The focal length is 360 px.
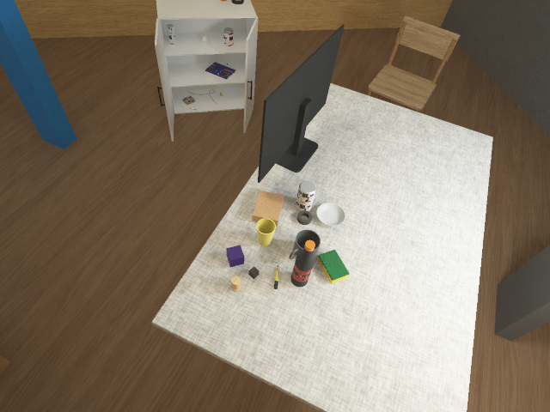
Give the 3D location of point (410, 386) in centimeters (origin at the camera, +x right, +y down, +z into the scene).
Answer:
(40.3, 53.9, 108.2)

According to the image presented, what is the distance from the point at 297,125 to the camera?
149.3cm

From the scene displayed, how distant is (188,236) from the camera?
235.6 cm

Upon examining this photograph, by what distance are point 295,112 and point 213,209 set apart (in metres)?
1.27

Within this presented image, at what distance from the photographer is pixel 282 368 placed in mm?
1080

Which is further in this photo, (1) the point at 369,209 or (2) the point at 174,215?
(2) the point at 174,215

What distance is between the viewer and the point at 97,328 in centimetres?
195.5

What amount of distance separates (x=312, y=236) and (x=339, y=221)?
169mm

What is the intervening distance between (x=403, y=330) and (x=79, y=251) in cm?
192.1

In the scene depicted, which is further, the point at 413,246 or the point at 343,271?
the point at 413,246

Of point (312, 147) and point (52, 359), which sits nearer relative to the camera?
point (312, 147)

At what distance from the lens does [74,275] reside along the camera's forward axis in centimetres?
212.3

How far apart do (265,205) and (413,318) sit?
65.2cm

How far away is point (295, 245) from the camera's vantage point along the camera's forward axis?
128.0 centimetres

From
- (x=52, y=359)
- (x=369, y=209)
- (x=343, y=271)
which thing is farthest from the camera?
(x=52, y=359)

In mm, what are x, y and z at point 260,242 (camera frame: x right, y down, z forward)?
(-51, 132, 1314)

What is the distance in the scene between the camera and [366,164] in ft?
5.39

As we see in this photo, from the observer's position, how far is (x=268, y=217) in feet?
4.48

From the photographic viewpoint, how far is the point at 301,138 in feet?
5.11

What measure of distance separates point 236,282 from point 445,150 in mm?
1222

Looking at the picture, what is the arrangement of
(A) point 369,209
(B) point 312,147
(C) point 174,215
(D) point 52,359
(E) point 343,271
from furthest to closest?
(C) point 174,215 > (D) point 52,359 > (B) point 312,147 > (A) point 369,209 > (E) point 343,271

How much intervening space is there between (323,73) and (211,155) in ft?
4.89

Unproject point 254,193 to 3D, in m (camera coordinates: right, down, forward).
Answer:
(-0.082, -0.051, 1.481)
